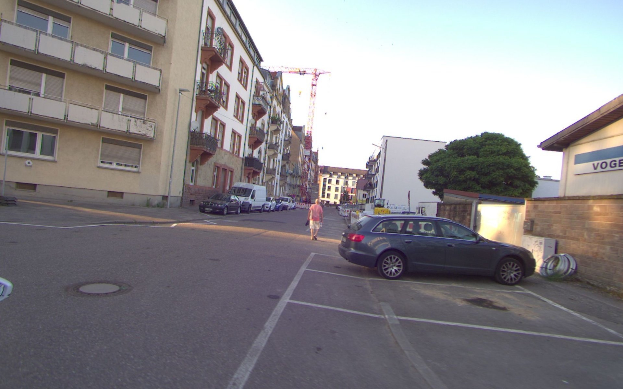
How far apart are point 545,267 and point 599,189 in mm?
2414

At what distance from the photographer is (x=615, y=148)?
812cm

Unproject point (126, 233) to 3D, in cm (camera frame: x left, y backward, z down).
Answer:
(550, -944, 85)

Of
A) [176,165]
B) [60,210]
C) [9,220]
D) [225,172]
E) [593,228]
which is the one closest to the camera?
[593,228]

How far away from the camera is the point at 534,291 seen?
694 centimetres

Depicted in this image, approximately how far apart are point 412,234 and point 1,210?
1377 centimetres

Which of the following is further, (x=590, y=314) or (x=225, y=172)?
(x=225, y=172)

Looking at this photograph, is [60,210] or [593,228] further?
[60,210]

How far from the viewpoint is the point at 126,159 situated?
18.5 meters

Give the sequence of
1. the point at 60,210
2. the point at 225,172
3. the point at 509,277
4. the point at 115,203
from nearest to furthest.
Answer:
1. the point at 509,277
2. the point at 60,210
3. the point at 115,203
4. the point at 225,172

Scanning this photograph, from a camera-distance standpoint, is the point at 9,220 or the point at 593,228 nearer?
the point at 593,228

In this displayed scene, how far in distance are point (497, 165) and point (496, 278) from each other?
44.0 feet

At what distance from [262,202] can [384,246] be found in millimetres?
23678

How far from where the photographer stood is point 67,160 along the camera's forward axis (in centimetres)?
1681

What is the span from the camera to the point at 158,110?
19247 millimetres

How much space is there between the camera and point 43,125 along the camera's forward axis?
15889mm

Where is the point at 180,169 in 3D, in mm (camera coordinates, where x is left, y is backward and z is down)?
(9090, -21927, -2229)

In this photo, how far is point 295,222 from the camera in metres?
21.4

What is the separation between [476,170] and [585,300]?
567 inches

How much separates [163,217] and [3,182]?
7.92 m

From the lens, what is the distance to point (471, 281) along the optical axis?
7.67m

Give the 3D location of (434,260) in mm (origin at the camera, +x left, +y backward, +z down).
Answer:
(-2756, -7264, 1251)

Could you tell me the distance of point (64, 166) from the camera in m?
16.7
